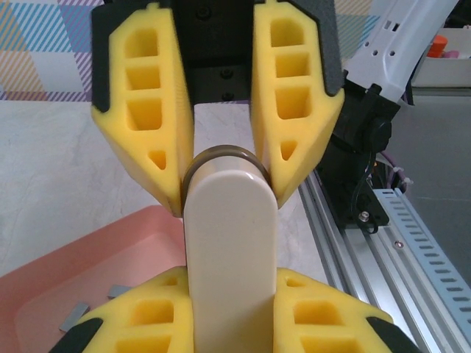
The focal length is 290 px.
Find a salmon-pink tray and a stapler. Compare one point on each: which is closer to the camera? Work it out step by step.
Salmon-pink tray: pixel (110, 242), depth: about 31.5 cm
Stapler: pixel (229, 249), depth: about 6.7 cm
Compare the depths: 6.7 < 31.5
Answer: stapler
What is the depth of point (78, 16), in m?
0.567
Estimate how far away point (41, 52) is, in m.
0.607
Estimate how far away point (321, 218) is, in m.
0.389
